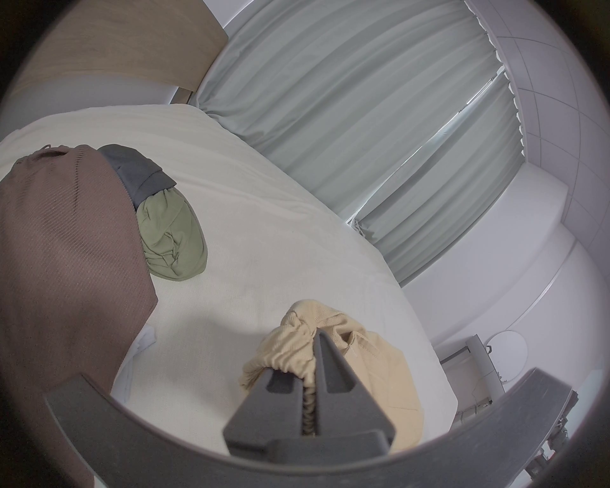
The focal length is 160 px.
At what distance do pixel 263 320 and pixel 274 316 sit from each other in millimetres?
22

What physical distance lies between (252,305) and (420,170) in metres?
1.498

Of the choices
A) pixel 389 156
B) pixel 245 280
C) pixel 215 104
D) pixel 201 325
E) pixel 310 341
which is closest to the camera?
pixel 310 341

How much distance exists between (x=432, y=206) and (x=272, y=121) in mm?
1549

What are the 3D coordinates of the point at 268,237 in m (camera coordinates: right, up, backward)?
(-0.086, 0.017, -0.388)

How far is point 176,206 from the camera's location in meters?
0.194

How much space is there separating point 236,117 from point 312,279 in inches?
40.99

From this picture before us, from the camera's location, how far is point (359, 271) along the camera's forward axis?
26.99 inches

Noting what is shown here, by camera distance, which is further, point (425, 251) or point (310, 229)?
point (425, 251)

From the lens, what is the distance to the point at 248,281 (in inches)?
10.17

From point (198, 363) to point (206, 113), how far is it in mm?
1200

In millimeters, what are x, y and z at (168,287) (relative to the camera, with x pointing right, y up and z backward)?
(-165, -52, -160)

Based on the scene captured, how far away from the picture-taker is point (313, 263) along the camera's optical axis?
1.491ft

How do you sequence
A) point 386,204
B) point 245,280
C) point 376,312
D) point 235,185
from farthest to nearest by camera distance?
point 386,204 → point 376,312 → point 235,185 → point 245,280

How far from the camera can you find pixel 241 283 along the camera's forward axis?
246mm

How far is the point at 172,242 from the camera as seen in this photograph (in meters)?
0.170

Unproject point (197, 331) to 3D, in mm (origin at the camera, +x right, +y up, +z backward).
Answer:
(-122, -99, -154)

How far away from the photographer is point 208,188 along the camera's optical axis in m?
0.337

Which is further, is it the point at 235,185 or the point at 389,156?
the point at 389,156

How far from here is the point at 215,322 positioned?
0.177m

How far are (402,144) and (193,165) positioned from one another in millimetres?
1284

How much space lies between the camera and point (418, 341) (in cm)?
63.6

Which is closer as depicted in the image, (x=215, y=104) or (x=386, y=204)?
(x=215, y=104)
